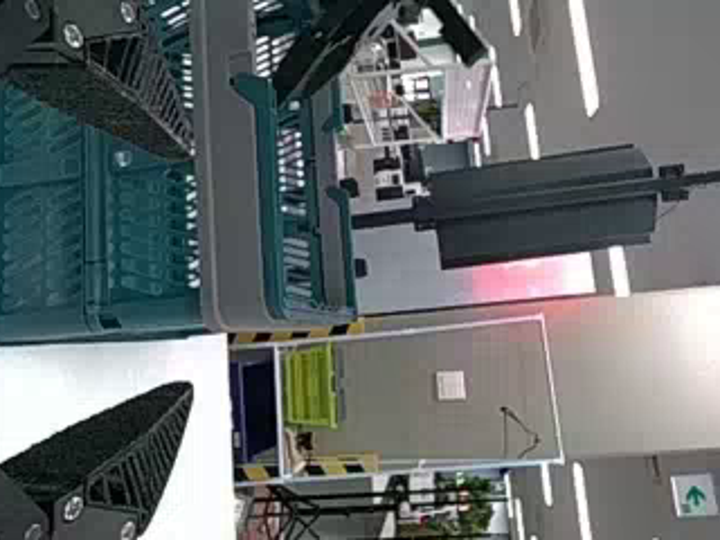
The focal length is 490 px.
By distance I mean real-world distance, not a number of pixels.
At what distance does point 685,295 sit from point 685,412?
668mm

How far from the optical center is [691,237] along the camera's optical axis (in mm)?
3639

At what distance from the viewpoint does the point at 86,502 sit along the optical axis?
159 mm

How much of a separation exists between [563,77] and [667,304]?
3969 mm

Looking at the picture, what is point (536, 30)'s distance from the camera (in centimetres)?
645.5

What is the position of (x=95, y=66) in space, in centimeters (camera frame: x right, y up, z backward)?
(-8.7, 6.7, -16.3)

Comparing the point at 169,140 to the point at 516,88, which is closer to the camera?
the point at 169,140

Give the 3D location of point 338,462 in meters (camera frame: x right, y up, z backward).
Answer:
(-0.111, -1.028, -2.615)

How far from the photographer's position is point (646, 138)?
3977 millimetres

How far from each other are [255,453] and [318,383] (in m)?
0.56

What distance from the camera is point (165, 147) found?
0.747 ft

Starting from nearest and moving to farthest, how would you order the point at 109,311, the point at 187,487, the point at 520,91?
the point at 109,311 < the point at 187,487 < the point at 520,91

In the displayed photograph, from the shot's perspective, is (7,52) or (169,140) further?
(169,140)

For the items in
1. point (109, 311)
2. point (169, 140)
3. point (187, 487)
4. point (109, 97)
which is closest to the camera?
point (109, 97)

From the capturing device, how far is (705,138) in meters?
3.26

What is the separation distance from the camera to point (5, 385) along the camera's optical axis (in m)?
0.40

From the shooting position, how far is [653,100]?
388.9 cm

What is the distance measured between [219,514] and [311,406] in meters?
1.93

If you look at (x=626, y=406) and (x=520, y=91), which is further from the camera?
(x=520, y=91)

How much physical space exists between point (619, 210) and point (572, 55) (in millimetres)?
4362

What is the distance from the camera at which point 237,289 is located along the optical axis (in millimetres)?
341

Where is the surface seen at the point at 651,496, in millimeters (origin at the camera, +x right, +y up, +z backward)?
(2709, -2105, -4395)

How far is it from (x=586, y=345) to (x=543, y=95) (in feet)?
15.82
